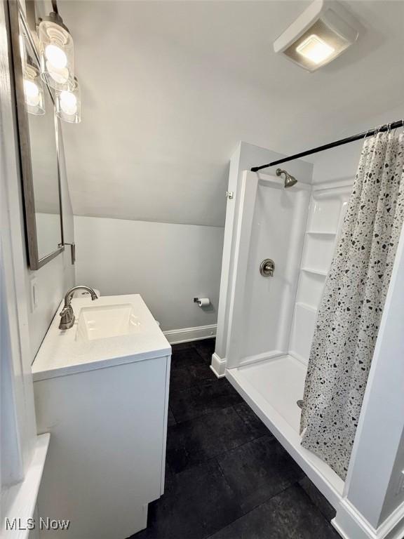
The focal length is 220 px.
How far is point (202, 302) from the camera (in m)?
2.719
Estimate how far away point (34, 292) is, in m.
0.828
